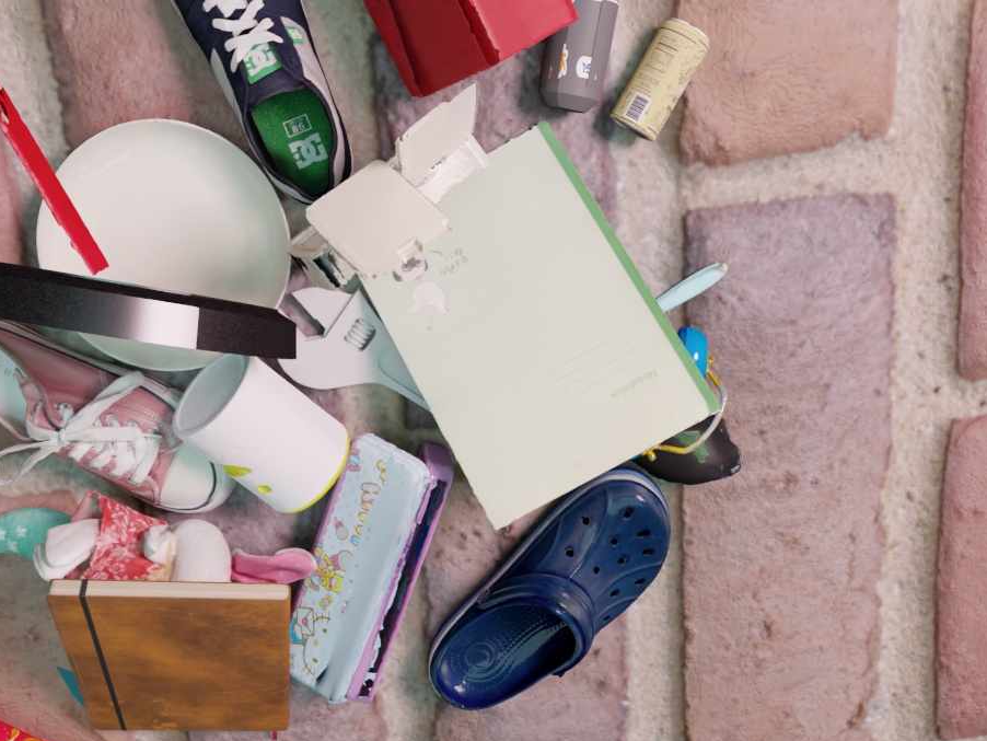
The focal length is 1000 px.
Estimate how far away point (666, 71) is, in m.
0.714
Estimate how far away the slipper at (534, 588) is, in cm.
81.0
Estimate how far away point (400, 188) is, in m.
0.620
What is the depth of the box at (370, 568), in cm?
79.0
